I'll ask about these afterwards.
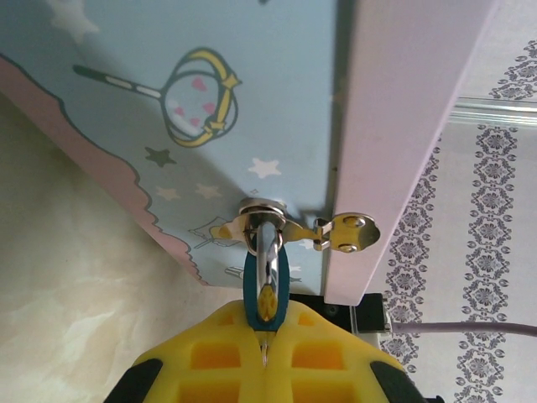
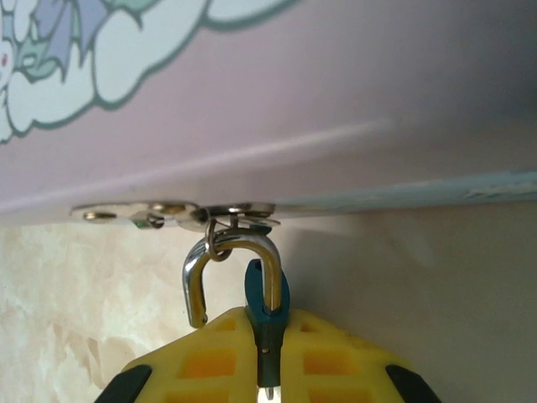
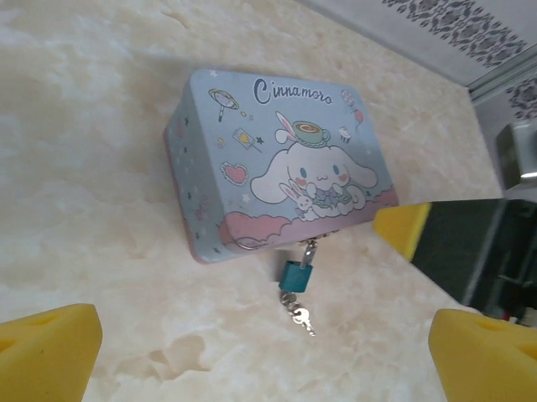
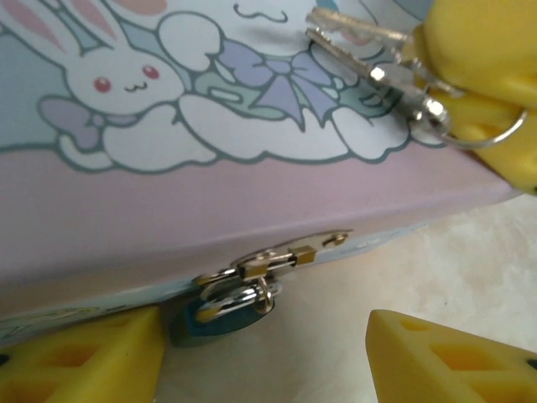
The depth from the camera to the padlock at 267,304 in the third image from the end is 0.082 m.
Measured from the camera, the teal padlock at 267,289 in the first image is 0.070 m away.
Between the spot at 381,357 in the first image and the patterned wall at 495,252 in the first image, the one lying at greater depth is the patterned wall at 495,252 in the first image.
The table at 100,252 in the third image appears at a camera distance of 0.226 m.
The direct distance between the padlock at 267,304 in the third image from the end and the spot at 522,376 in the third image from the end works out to 0.058 m.
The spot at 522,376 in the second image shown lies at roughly 0.071 m from the camera.
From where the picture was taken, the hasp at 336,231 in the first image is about 0.082 m away.
